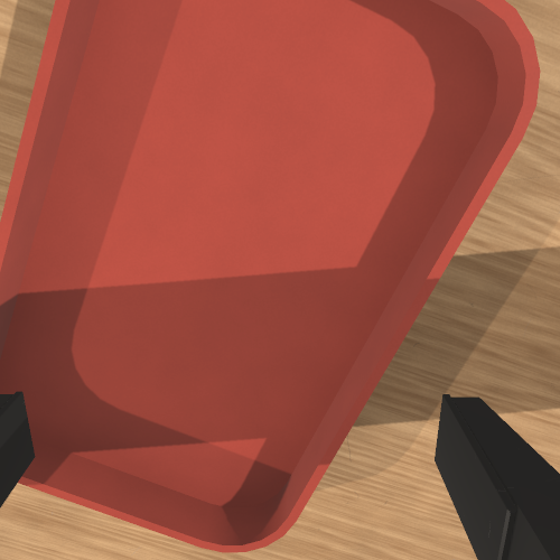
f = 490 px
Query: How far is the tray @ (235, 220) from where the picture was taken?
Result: 18.8 cm.
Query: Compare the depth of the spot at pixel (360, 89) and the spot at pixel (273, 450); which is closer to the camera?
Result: The spot at pixel (360, 89).
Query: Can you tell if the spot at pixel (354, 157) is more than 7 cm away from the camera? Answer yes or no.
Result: Yes.
